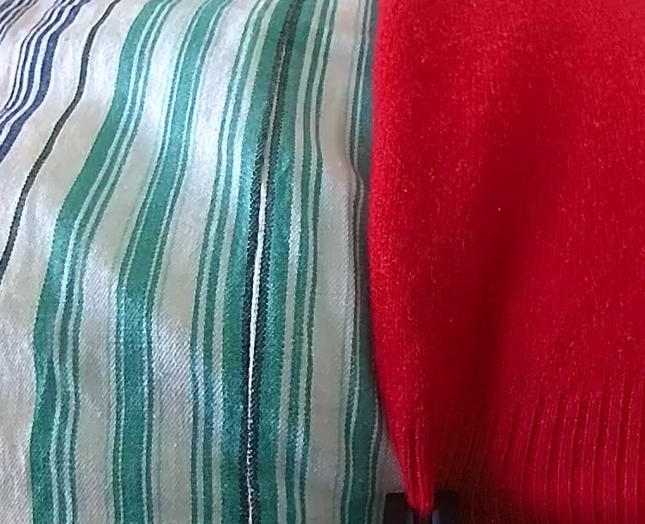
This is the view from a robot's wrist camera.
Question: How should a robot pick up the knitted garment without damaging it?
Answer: Pinch a fold of it gently and lift slowly so the knit doesn't snag or stretch.

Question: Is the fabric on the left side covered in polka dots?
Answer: No, it has stripes.

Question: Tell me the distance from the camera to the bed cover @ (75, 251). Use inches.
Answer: 4.6 inches

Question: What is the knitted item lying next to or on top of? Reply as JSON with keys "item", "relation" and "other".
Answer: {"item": "red knitted garment", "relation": "on", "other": "striped fabric"}

